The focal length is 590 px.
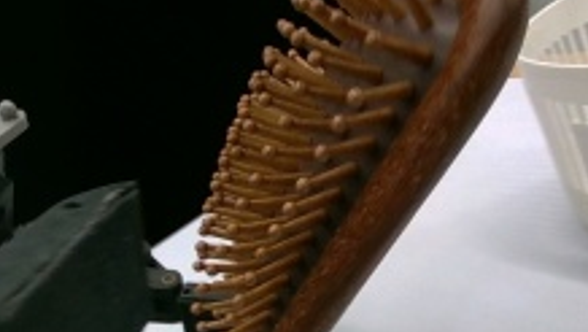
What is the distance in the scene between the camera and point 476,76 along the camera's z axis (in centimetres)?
10.6

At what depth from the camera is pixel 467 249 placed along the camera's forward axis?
32.4 centimetres

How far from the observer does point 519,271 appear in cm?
28.7

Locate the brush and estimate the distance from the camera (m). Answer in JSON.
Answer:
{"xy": [373, 117], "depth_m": 0.122}

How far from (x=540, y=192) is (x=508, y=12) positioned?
0.860ft

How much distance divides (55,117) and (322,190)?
49.85 inches

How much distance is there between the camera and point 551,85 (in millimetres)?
244

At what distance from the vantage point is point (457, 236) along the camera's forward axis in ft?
1.113

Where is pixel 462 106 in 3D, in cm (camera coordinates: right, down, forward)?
(3.2, -1.1, 10.7)

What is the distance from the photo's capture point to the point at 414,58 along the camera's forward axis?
0.119 metres

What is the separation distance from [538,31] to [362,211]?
226 millimetres

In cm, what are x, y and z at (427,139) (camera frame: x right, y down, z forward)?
(2.6, -0.5, 11.1)

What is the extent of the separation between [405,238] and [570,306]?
0.126 metres

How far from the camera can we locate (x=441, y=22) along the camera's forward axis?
119 millimetres

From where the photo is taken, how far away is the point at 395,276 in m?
0.334
